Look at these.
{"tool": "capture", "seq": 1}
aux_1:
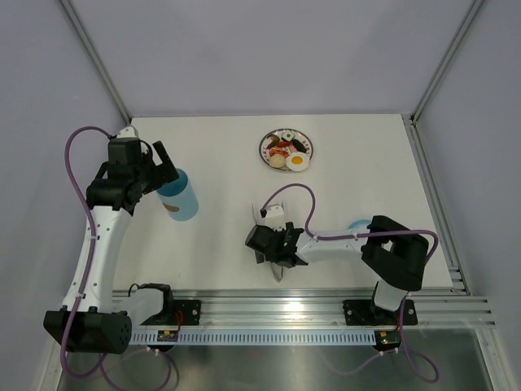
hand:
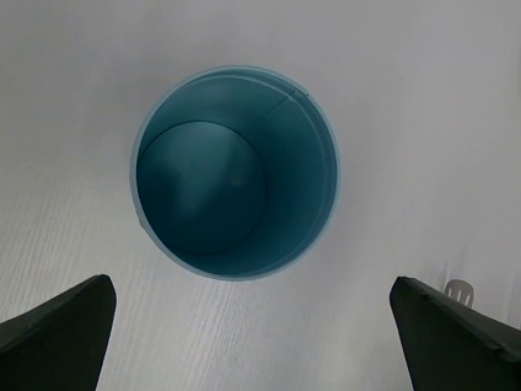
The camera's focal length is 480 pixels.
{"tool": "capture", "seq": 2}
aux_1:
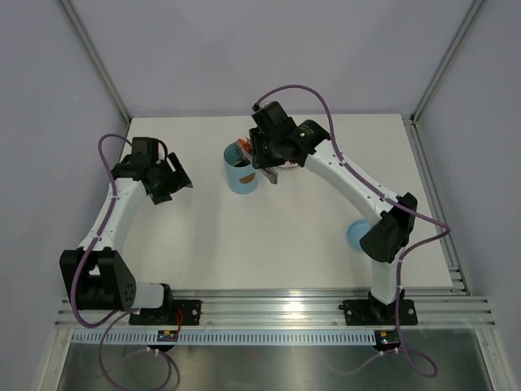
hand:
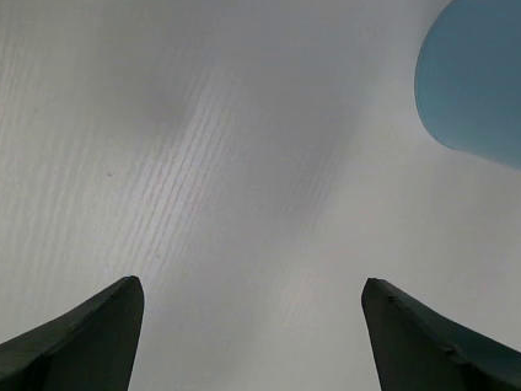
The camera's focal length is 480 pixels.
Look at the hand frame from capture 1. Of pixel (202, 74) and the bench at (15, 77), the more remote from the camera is the bench at (15, 77).
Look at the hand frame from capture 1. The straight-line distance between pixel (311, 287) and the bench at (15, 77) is twenty-eight centimetres.
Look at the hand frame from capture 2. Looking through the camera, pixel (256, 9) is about twenty-six centimetres away.
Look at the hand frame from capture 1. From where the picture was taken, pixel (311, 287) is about forty centimetres away.
